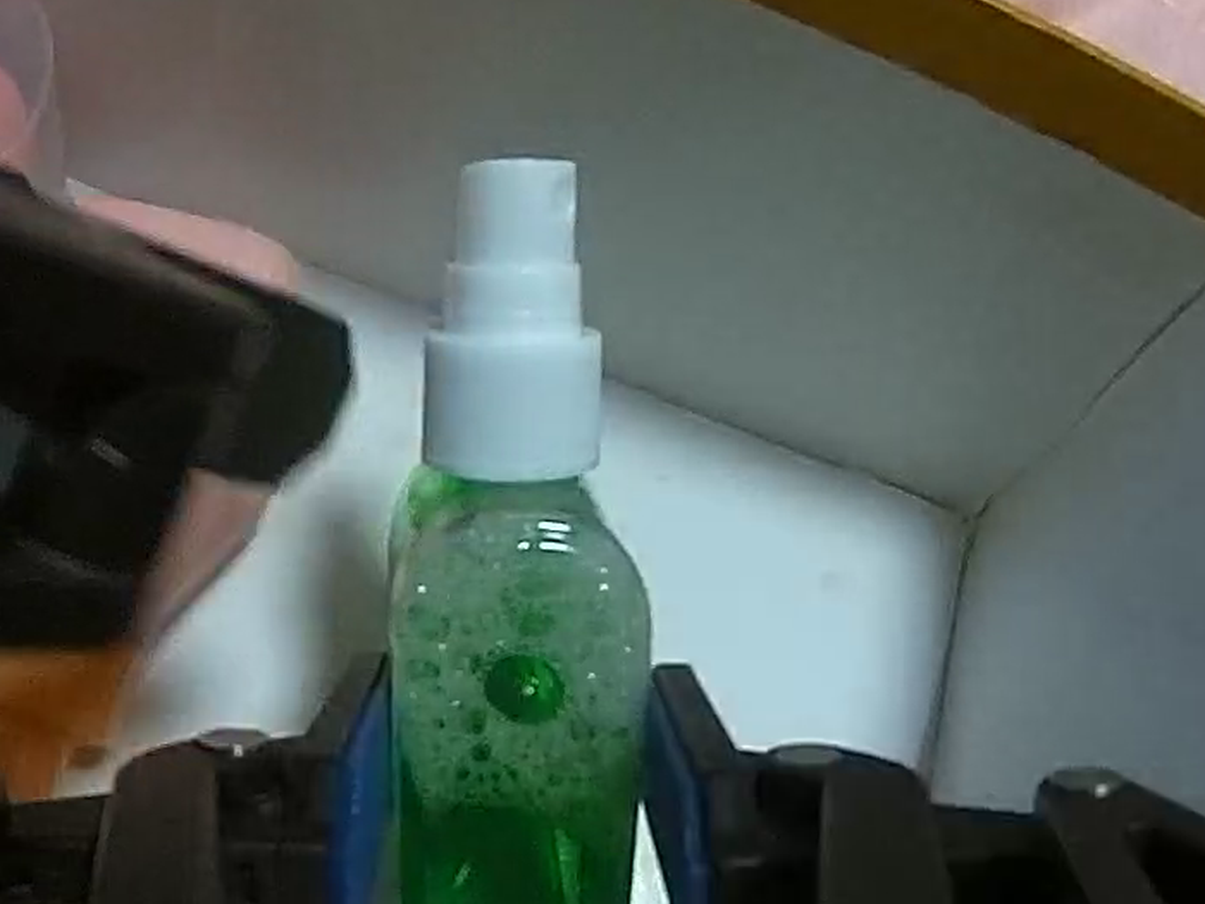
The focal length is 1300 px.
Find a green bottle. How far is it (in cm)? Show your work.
Pixel: (522, 613)
Endpoints: (395, 585), (641, 585)
Size in the image = 641 - 395 = 246 px
Physical size ≈ 2.5 cm
Depth = focal length × physical size / size in the image = 1300 × 2.5 / 246 = 13.2 cm
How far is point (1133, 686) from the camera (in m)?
0.172
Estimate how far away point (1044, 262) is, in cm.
19.3
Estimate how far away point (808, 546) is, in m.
0.241
